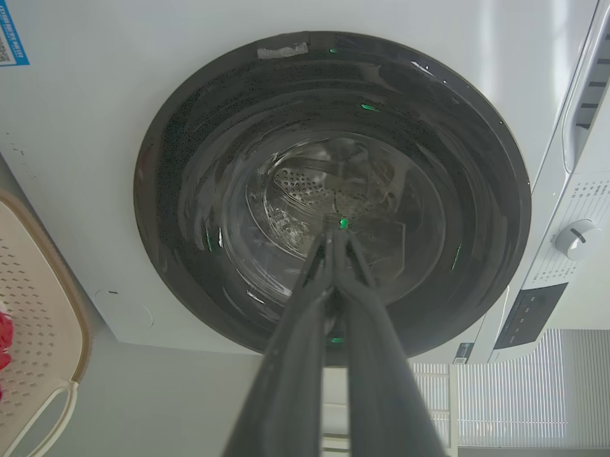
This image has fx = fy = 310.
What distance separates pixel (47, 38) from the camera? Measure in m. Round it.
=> Approx. 0.35 meters
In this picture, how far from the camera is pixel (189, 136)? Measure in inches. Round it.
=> Approx. 14 inches
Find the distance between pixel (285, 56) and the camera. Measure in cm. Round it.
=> Approx. 29 centimeters
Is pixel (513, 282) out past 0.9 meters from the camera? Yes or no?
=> No
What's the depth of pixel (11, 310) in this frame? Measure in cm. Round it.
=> Approx. 45 centimeters
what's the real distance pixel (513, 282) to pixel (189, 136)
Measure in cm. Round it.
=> Approx. 51 centimeters
